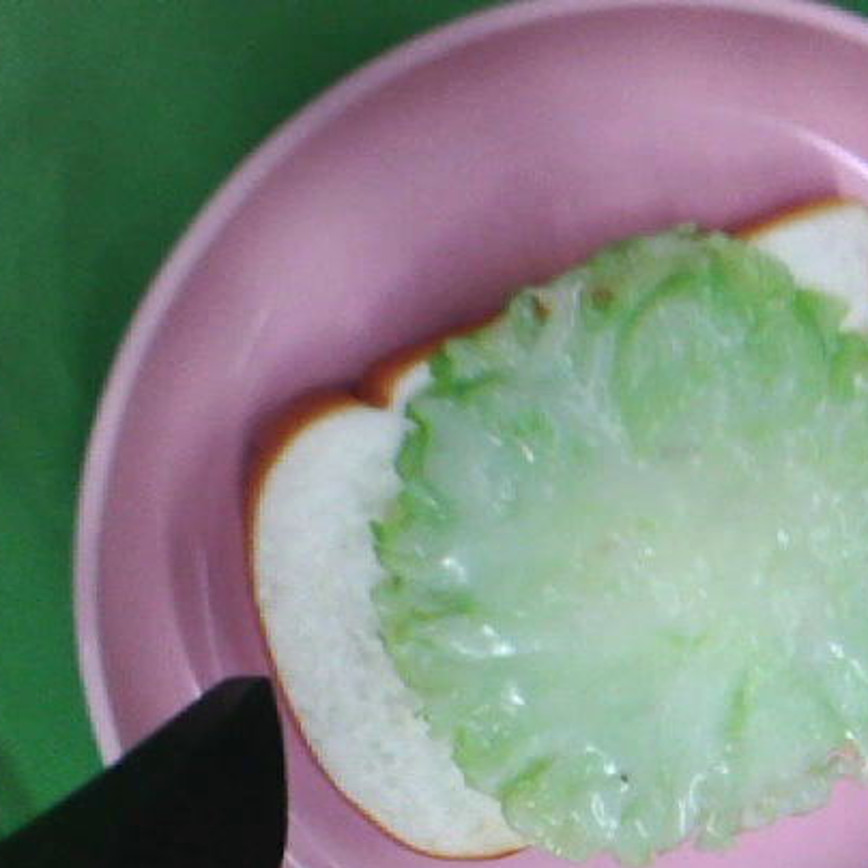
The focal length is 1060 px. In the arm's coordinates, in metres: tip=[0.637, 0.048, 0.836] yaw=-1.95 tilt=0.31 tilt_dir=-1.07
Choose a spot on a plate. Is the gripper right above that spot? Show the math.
Plate: at (527, 134)
Going straight down, the gripper lands at: (495, 594)
Gap right in the image: about 0.008 m
Gap up in the image: about 0.083 m
Image right, in the arm's axes = (cos(yaw), sin(yaw)) = (cos(-1.95), sin(-1.95)) = (-0.370, -0.929)
Image up, in the arm's axes = (-sin(yaw), cos(yaw)) = (0.929, -0.370)
Move = gap right * image right + gap up * image up = 0.008 * (-0.370, -0.929) + 0.083 * (0.929, -0.370) = (0.074, -0.038) m
Target = tip + move = (0.637, 0.048) + (0.074, -0.038) = (0.711, 0.010) m
Distance to move = sqrt(0.074^2 + (-0.038)^2) = 0.083 m
Lined up (within 0.02 m)? 0.083 >= 0.02, so no
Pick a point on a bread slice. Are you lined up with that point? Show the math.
Bread slice: at (325, 471)
Going straight down, the gripper lands at: (495, 594)
Gap right in the image: about -0.029 m
Gap up in the image: about 0.022 m
Image right, in the arm's axes = (cos(yaw), sin(yaw)) = (cos(-1.95), sin(-1.95)) = (-0.370, -0.929)
Image up, in the arm's axes = (-sin(yaw), cos(yaw)) = (0.929, -0.370)
Move = gap right * image right + gap up * image up = -0.029 * (-0.370, -0.929) + 0.022 * (0.929, -0.370) = (0.031, 0.019) m
Target = tip + move = (0.637, 0.048) + (0.031, 0.019) = (0.668, 0.067) m
Distance to move = sqrt(0.031^2 + 0.019^2) = 0.036 m
Lined up (within 0.02 m)? 0.036 >= 0.02, so no
